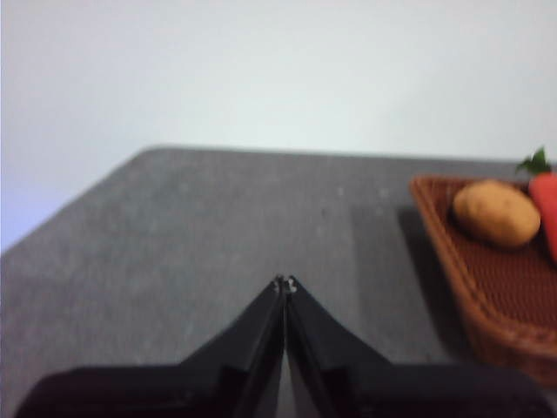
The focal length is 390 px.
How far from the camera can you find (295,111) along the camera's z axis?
2.380 feet

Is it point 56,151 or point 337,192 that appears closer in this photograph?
point 337,192

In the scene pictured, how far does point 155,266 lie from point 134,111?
447 mm

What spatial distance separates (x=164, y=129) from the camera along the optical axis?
29.43 inches

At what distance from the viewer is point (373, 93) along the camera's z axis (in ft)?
2.317

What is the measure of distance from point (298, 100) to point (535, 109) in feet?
1.397

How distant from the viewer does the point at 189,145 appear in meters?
0.760

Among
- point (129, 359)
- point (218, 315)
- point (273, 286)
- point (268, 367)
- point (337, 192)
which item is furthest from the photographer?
point (337, 192)

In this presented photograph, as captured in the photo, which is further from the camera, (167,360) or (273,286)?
(167,360)

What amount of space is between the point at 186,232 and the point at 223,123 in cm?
34.0

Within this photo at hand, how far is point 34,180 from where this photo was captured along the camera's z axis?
0.803 metres

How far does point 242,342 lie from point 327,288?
291mm

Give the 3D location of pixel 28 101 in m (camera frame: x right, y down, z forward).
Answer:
(-0.479, -0.202, 0.740)

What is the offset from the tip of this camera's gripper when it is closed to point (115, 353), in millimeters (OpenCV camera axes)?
(-124, 79, 159)

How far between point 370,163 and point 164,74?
40.1 cm

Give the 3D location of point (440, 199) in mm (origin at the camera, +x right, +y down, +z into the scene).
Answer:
(185, -11, 471)

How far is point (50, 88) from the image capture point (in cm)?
72.9

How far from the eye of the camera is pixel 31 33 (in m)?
0.693

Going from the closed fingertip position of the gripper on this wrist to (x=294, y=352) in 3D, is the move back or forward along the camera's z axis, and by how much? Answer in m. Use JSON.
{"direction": "back", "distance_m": 0.028}

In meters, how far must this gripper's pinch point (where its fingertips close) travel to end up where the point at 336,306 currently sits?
0.228

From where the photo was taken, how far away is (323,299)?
1.172 feet

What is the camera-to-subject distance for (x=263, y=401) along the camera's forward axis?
0.093 meters

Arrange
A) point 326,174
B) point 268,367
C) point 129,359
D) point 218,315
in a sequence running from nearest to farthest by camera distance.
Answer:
point 268,367 < point 129,359 < point 218,315 < point 326,174

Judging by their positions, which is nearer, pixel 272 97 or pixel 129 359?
pixel 129 359

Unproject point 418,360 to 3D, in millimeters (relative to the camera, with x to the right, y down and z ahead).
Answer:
(99, 113, 295)

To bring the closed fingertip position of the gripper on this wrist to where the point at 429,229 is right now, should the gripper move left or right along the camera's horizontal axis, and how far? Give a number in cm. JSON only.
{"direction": "right", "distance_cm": 13.6}

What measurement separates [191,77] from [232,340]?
69.3 cm
